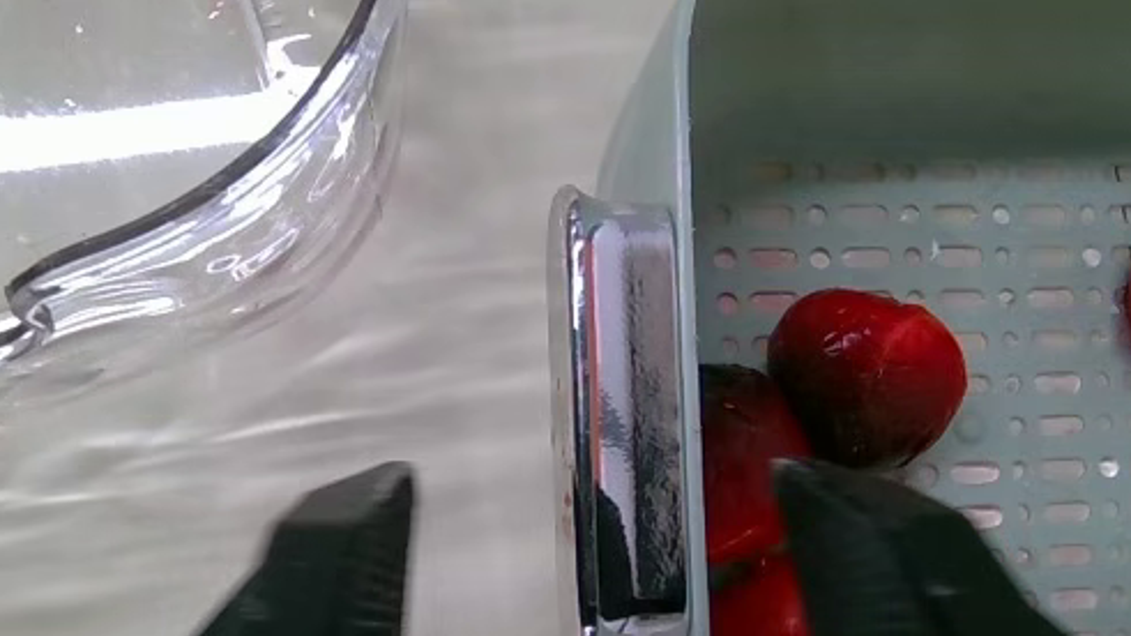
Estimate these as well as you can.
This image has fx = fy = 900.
1. How far should the jaws open to grab the red cherry @ 867,367, in cm?
2.7
2. If I'm looking through this camera, how far away is the red cherry @ 867,367, in cm?
14.4
